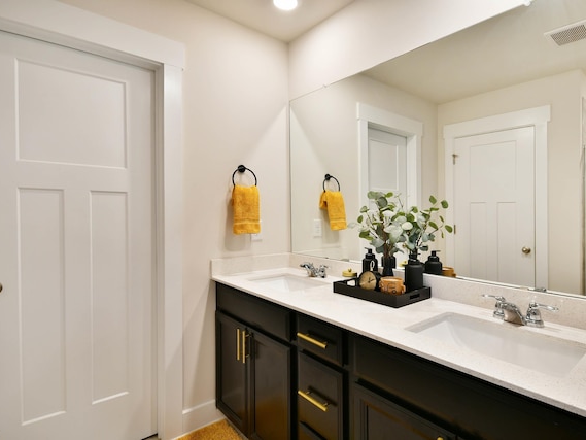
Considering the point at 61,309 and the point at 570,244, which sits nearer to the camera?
the point at 570,244

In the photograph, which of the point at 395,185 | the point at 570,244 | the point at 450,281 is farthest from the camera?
the point at 395,185

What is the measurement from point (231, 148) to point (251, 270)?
777mm

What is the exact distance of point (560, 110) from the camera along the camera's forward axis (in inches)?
47.0

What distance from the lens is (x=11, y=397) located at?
1.58m

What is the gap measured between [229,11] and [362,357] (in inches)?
79.4

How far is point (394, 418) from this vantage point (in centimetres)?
102

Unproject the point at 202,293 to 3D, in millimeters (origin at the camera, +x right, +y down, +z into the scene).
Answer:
(-531, 430, 2030)

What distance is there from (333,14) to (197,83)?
914 millimetres

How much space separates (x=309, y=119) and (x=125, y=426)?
208 centimetres

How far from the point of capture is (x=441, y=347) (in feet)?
3.11

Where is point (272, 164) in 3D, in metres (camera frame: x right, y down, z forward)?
(-0.14, -0.38, 2.31)

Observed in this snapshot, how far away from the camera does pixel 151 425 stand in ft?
6.32

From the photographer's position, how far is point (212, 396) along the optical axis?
206 cm

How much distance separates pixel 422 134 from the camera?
1619 millimetres

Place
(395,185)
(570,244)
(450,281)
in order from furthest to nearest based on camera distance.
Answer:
(395,185) → (450,281) → (570,244)

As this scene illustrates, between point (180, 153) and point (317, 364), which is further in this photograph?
point (180, 153)

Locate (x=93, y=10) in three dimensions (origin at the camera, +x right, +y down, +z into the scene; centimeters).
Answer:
(-96, -101, 168)

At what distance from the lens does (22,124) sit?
160cm

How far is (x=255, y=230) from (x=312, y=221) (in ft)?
1.29

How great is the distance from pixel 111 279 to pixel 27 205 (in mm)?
508

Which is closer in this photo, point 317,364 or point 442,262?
point 317,364

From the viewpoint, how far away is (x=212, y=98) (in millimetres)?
2061
